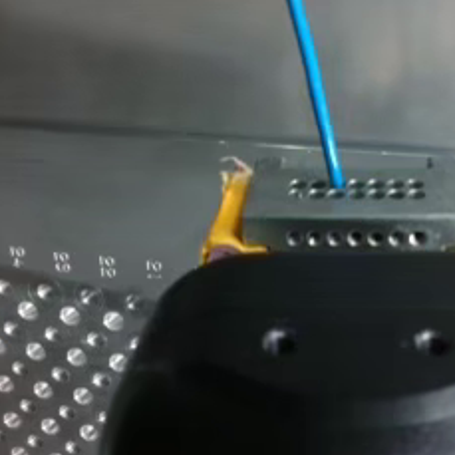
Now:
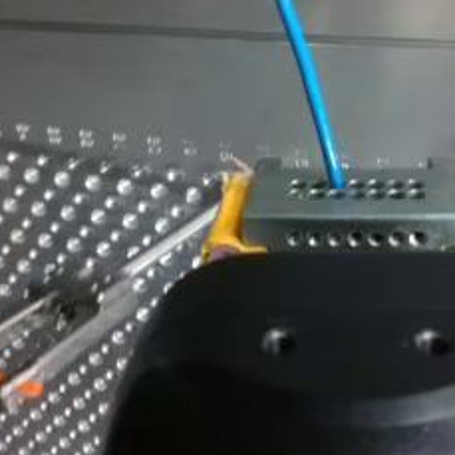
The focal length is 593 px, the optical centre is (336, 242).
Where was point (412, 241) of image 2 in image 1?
moved
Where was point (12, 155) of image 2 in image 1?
[2, 285]
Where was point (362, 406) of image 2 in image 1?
on the gripper
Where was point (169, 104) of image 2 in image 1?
hidden
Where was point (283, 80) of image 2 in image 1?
hidden
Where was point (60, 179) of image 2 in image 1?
[67, 315]
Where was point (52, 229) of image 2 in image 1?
[53, 376]
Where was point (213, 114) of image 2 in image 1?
hidden
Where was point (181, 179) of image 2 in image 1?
hidden
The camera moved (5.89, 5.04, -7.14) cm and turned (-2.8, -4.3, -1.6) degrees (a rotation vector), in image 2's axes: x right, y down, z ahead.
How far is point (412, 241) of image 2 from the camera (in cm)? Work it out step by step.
Same point in image 1: it moved, so can't triangulate
Depth by eye ≈ 11.3 cm
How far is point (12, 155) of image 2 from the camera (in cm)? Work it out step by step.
Same point in image 1: (2, 285)
Lens distortion: small
With the camera's turn undone = (2, 285) rotated by (2.8, 4.3, 1.6) degrees = (58, 247)
Disparity in y = 247 - 155 = 92 px
Pixels from centre = 247 - 242 = 5 px
Depth = (focal length * move down - pixels from centre * move ahead) / disparity = (593 * 5.04 - 5 * (-7.14)) / 92 = (2988.72 - (-35.7)) / 92 = 3024.42 / 92 = 32.9 cm
